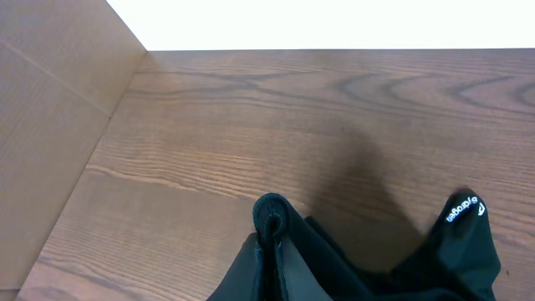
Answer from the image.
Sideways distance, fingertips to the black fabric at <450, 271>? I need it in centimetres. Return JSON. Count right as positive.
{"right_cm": 23.7}

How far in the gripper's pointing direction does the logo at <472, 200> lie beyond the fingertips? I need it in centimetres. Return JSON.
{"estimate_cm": 23.7}

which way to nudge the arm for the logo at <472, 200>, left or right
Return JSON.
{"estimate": "right"}

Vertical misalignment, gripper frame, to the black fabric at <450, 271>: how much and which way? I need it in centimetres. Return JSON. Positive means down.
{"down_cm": 22.4}

